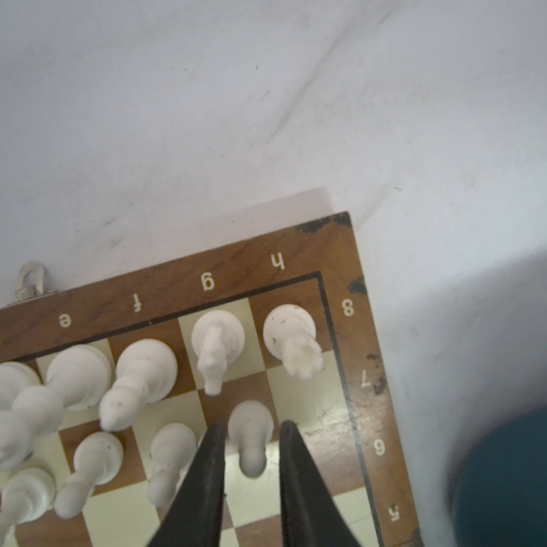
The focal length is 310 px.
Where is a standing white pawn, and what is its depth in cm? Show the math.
Pixel: (250, 440)
Endpoints: (249, 477), (251, 400)
Size in pixels = sqrt((251 - 249)**2 + (477 - 400)**2) = 77 px
Physical size ~ 2.4 cm
Depth = focal length * physical size / size in pixels = 310 * 2.4 / 77 = 9.7 cm
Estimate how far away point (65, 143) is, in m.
0.118
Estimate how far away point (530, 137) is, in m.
0.125
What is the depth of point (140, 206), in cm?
12.0
